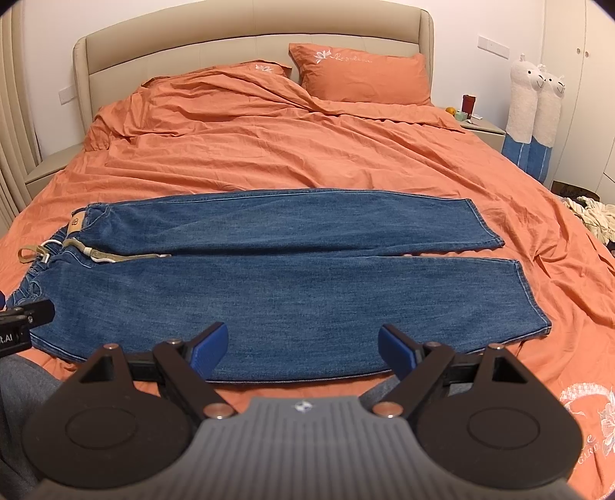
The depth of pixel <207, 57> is 1087mm.
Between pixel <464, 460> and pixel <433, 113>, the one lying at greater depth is pixel <433, 113>.
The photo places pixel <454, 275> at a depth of 409mm.
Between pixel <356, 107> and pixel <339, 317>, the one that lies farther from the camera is pixel <356, 107>.
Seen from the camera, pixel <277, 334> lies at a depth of 351mm.
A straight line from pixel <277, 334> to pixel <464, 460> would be 325mm long.
